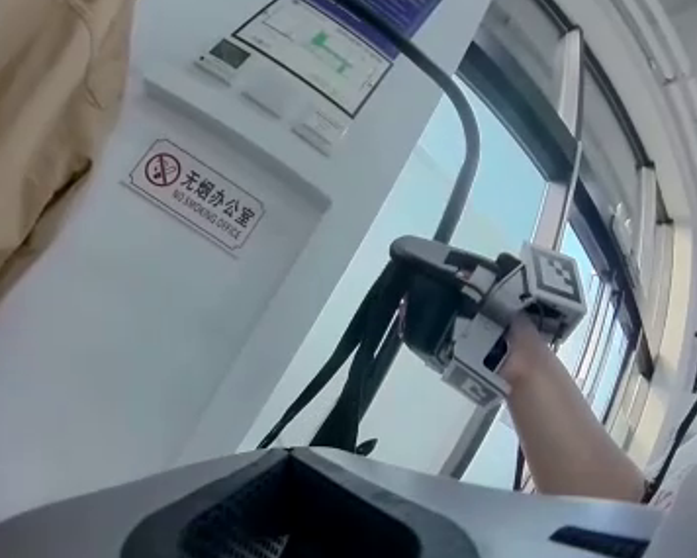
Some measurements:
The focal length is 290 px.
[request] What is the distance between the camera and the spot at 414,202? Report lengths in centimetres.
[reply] 111.6 centimetres or so.
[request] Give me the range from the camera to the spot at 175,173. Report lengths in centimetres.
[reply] It's about 47.8 centimetres away.
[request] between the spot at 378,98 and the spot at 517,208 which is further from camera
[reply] Looks like the spot at 517,208.
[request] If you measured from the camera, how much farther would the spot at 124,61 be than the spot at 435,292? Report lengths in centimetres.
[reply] Just about 6.9 centimetres.
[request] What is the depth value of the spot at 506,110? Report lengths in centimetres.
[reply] Estimated at 139.5 centimetres.
